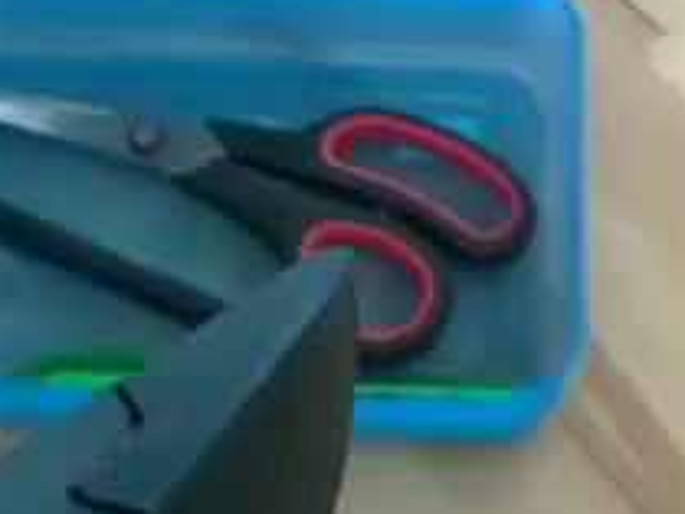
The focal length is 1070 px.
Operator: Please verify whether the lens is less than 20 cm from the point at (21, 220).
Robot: no
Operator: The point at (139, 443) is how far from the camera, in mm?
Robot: 71 mm
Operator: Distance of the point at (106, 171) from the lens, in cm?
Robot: 33.0 cm
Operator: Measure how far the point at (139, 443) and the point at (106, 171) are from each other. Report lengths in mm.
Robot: 268 mm
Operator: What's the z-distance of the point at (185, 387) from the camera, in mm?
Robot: 79 mm
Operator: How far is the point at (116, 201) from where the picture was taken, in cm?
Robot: 32.4 cm
